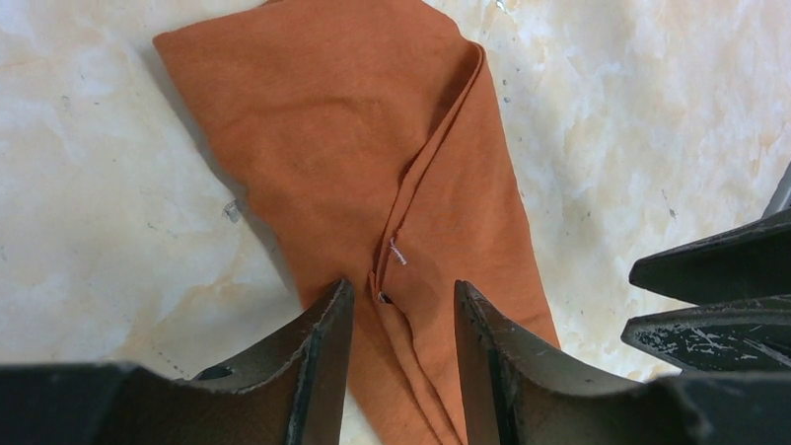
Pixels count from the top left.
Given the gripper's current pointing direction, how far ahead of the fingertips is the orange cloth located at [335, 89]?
The orange cloth located at [335, 89]: 0.047 m.

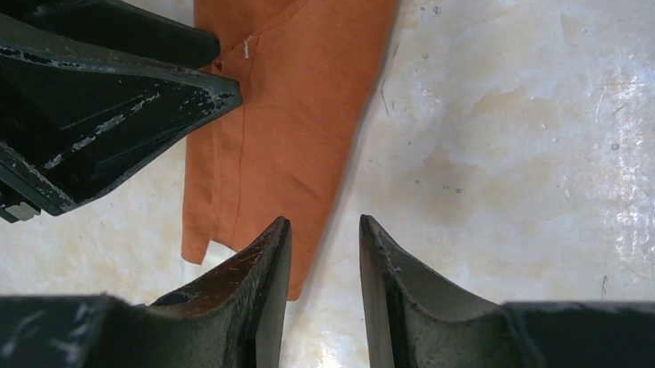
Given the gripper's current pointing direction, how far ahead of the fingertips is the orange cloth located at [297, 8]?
The orange cloth located at [297, 8]: 0.085 m.

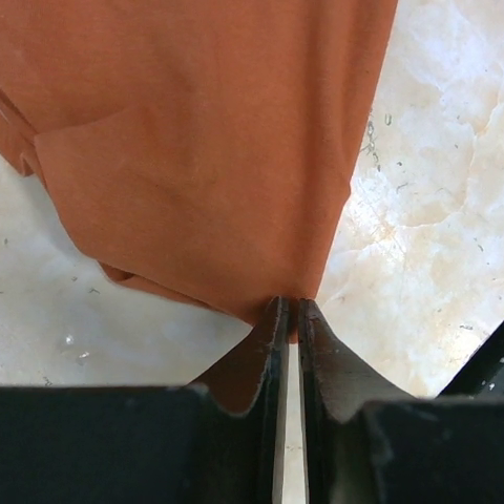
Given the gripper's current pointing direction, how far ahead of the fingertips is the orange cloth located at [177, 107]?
The orange cloth located at [177, 107]: 0.046 m.

